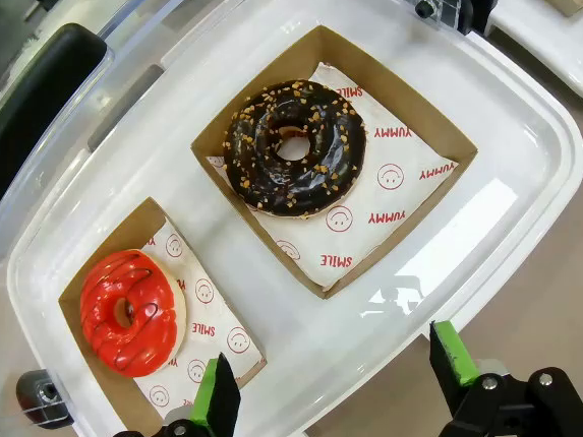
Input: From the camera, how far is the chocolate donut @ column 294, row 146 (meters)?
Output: 0.255 meters
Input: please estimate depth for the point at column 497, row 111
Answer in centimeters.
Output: 23.5 centimeters
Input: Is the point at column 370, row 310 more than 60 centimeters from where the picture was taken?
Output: no
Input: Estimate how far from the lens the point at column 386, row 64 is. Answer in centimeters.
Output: 25.6 centimeters
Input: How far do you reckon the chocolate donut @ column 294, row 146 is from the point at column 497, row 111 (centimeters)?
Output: 15.3 centimeters
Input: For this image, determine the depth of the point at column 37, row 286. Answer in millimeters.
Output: 267 millimeters
